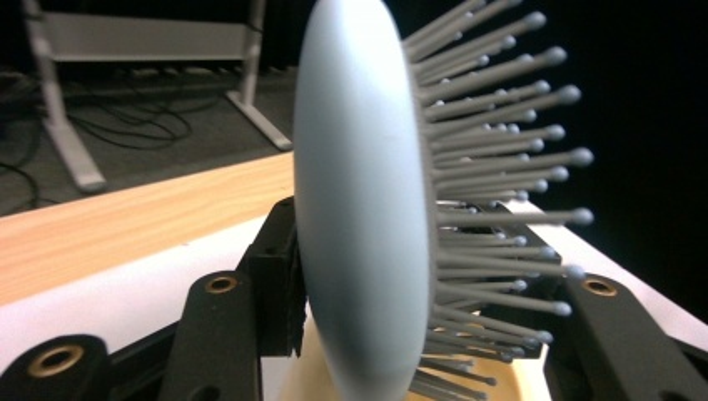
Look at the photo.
[INFO] the spot at pixel 620,296 range from camera (mm): 66
[INFO] d(the spot at pixel 69,355, the spot at pixel 356,333) (mm): 45
[INFO] the spot at pixel 356,333 camera range (mm): 61
[INFO] the spot at pixel 55,89 z-depth (mm): 1166
[INFO] camera-to-spot at pixel 381,281 distance (mm): 58
[INFO] the spot at pixel 381,281 distance from the spot at pixel 114,336 (mm): 219
